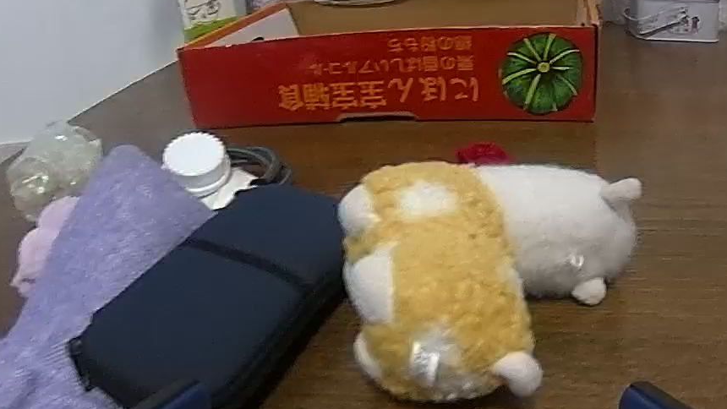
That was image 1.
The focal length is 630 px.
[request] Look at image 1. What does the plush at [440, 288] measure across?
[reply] Approx. 54 mm
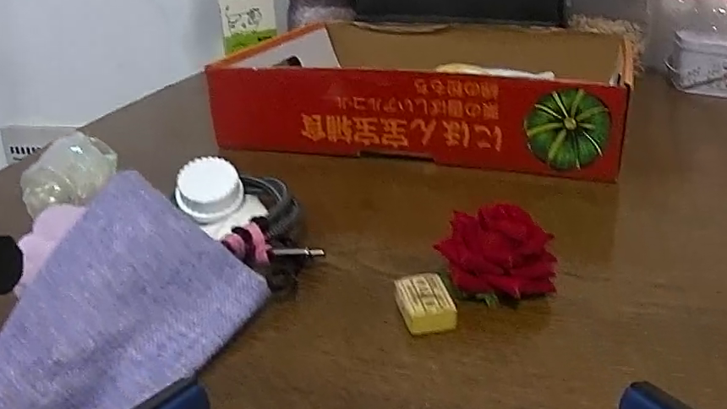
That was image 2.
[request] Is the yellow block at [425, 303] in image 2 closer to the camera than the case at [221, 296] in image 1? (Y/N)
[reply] N
